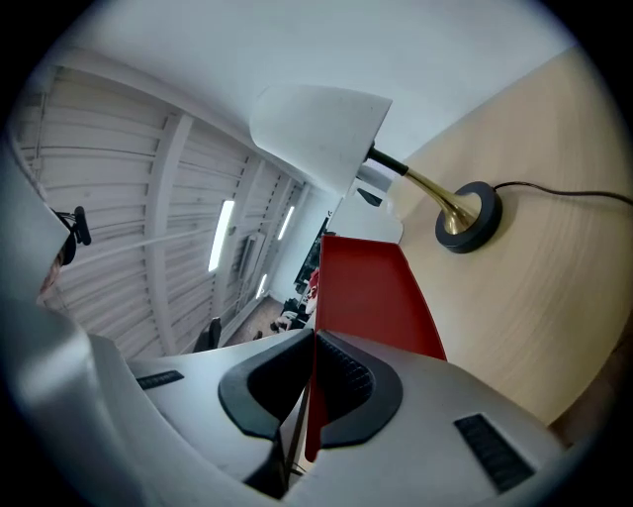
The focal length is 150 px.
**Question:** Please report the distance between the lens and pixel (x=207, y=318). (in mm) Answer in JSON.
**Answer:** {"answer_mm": 3915}

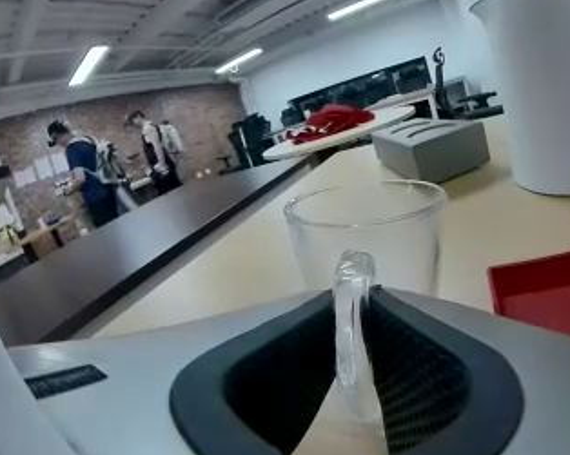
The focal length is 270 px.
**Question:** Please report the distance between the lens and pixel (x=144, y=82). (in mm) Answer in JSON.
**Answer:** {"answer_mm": 4877}

